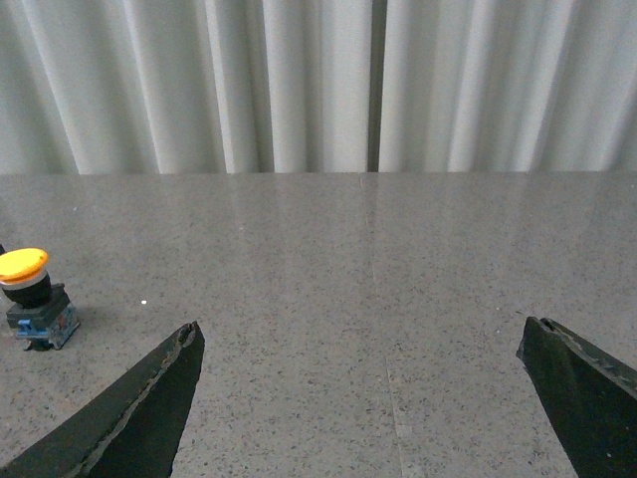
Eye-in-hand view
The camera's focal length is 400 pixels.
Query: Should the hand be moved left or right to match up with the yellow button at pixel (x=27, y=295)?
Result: left
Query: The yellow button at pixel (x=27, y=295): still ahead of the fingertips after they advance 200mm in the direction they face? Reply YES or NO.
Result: NO.
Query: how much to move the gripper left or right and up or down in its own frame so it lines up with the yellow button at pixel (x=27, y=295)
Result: 226mm to the left, then 110mm down.
